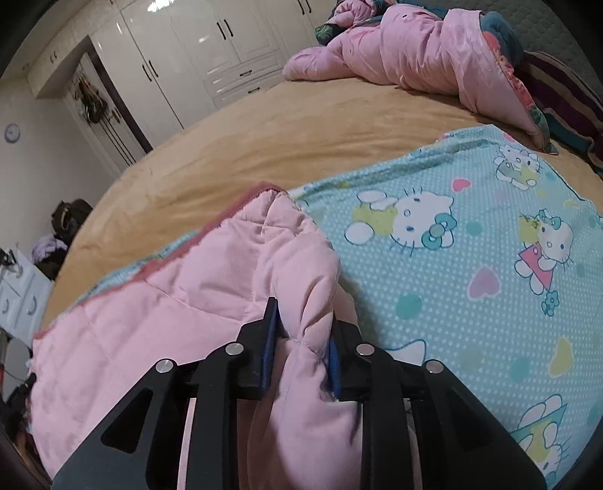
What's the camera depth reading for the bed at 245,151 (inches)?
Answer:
19.1
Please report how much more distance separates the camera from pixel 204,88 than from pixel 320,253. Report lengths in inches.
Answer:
61.4
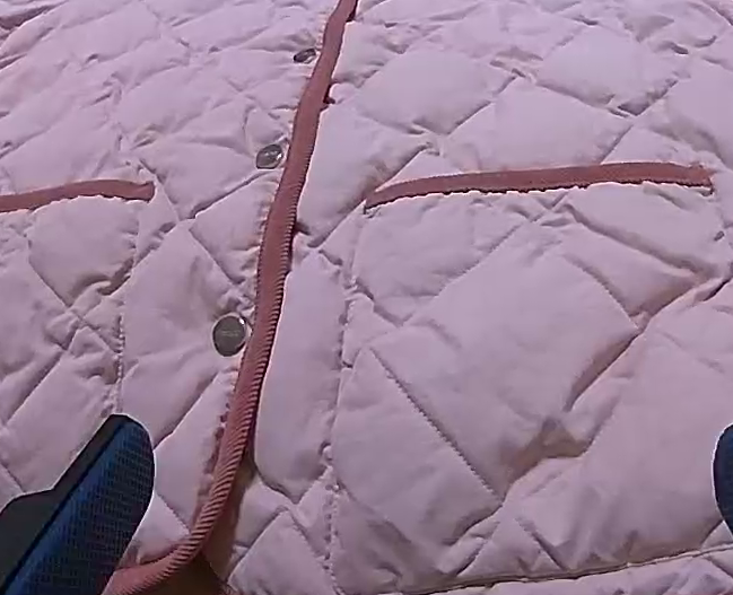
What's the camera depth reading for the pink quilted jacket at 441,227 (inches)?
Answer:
10.4
